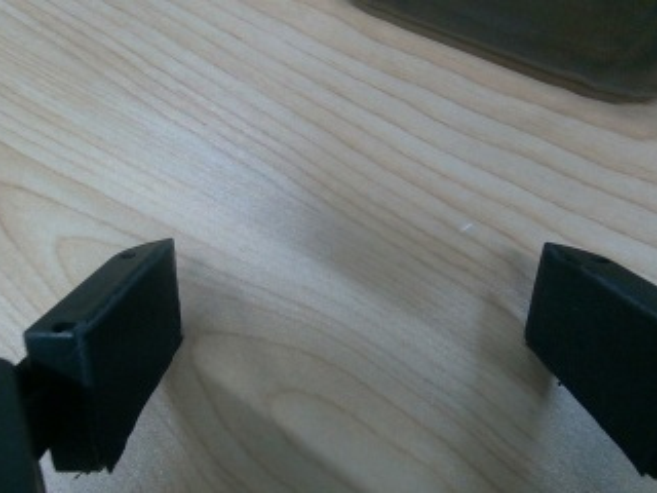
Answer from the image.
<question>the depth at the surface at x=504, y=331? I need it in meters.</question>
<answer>approximately 0.10 m</answer>
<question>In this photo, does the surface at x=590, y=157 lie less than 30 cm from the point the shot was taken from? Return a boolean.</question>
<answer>true</answer>
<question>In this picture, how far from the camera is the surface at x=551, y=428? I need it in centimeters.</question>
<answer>approximately 9 cm</answer>
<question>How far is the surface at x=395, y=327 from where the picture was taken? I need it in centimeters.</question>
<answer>approximately 10 cm</answer>
